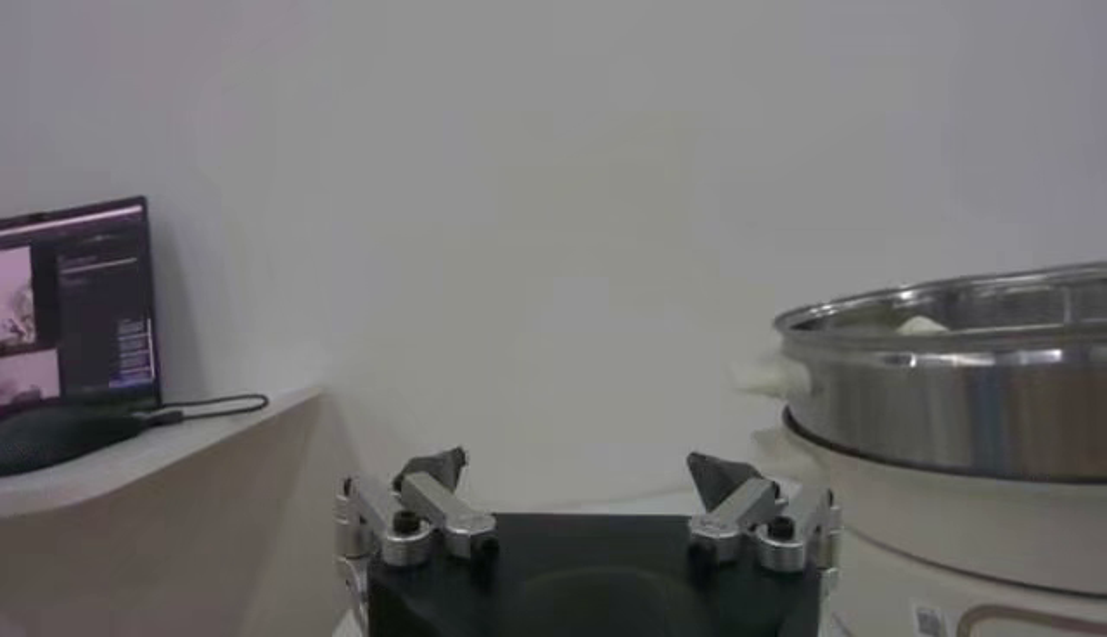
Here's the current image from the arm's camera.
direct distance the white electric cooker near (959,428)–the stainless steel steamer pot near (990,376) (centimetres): 3.0
